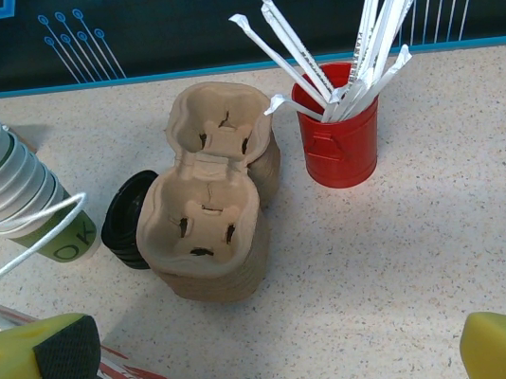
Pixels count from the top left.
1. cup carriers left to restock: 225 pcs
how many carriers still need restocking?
There are 225 pcs left to restock.
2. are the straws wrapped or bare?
wrapped in paper
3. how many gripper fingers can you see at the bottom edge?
two
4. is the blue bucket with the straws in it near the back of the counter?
The bucket with the straws is near the back, but it's red, not blue.
5. depth from camera for the brown pulp cup carriers seen at x=204, y=218
I need it in cm.
approx. 37.5 centimeters
